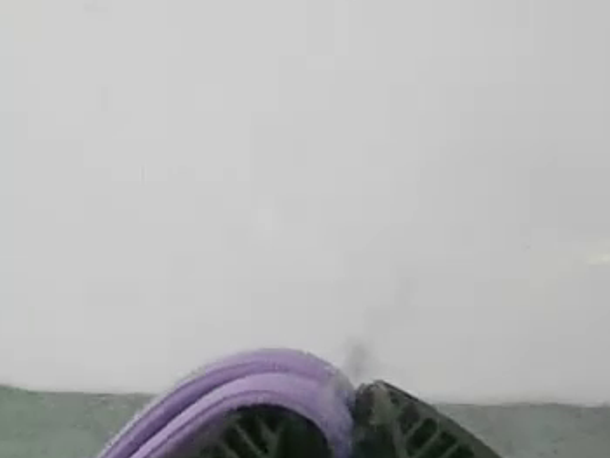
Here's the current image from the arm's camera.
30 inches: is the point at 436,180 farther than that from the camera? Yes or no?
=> no
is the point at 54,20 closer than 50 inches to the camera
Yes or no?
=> yes
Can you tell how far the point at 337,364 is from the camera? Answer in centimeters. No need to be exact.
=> 59 centimeters
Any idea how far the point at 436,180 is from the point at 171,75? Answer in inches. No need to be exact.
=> 7 inches
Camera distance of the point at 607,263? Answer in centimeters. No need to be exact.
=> 53 centimeters
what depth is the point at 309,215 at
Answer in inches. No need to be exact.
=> 22 inches
